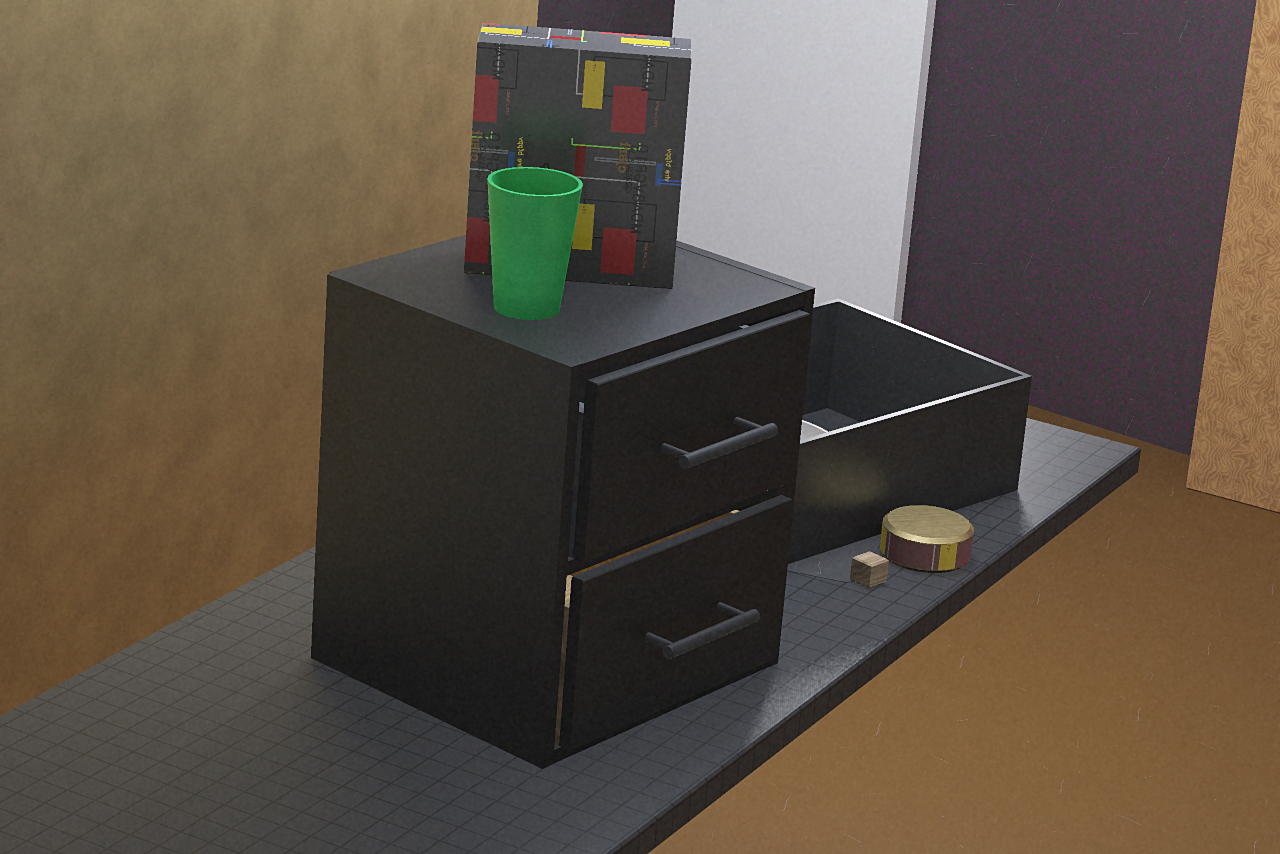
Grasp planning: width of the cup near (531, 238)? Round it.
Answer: 6 cm
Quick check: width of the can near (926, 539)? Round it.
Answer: 8 cm
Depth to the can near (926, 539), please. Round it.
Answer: 309 cm
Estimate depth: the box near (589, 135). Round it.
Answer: 269 cm
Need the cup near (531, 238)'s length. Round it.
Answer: 12 cm
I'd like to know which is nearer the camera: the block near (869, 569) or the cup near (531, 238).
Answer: the cup
